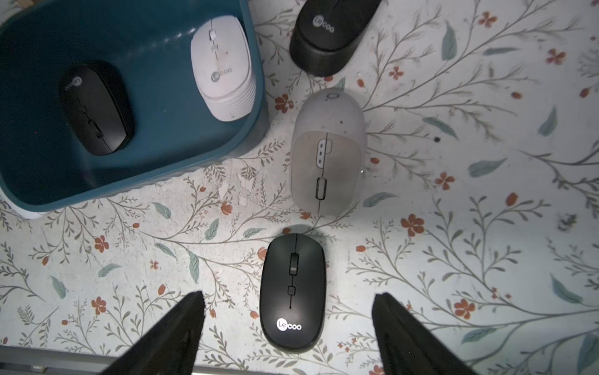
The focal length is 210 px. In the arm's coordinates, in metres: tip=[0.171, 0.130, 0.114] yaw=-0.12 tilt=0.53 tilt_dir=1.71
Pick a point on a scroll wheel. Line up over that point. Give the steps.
Scroll wheel: pixel (294, 255)
Spot straight below the gripper: (308, 250)
Error right in the image ≈ -0.012 m
Error up in the image ≈ -0.004 m
Image right, in the arm's axes = (cos(yaw), sin(yaw)) = (cos(-0.12), sin(-0.12)) = (0.993, -0.120)
Image up, in the arm's axes = (-sin(yaw), cos(yaw)) = (0.120, 0.993)
Move = error right × image right + error up × image up = -0.012 × (0.993, -0.120) + (-0.004) × (0.120, 0.993) = (-0.012, -0.003) m
Target = tip + move = (0.171, 0.130) + (-0.012, -0.003) = (0.159, 0.127) m
Distance to move = √((-0.012)² + (-0.003)²) = 0.012 m
Lined up before moving (within 0.02 m)? 0.012 < 0.02, so yes
